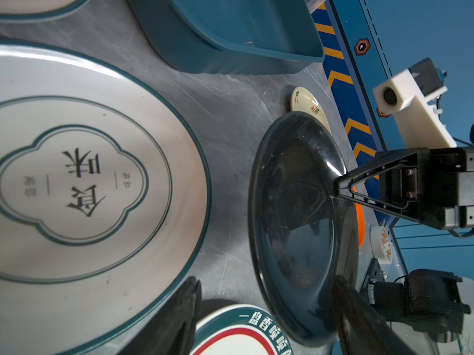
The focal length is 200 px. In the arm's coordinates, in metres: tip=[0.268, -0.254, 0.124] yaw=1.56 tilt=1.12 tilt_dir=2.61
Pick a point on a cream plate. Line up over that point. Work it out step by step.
Cream plate: at (310, 106)
Going straight down, the gripper lands at: (174, 282)
Error right in the image ≈ 0.246 m
Error up in the image ≈ 0.324 m
Image right, in the arm's axes = (cos(yaw), sin(yaw)) = (cos(1.56), sin(1.56)) = (0.011, 1.000)
Image up, in the arm's axes = (-sin(yaw), cos(yaw)) = (-1.000, 0.011)
Move = error right · image right + error up · image up = 0.246 · (0.011, 1.000) + 0.324 · (-1.000, 0.011) = (-0.321, 0.250) m
Goal = tip + move = (0.268, -0.254) + (-0.321, 0.250) = (-0.053, -0.004) m
Length of the move = √((-0.321)² + 0.250²) = 0.407 m
Lined up before the move (within 0.02 m)? 0.407 ≥ 0.02, so no
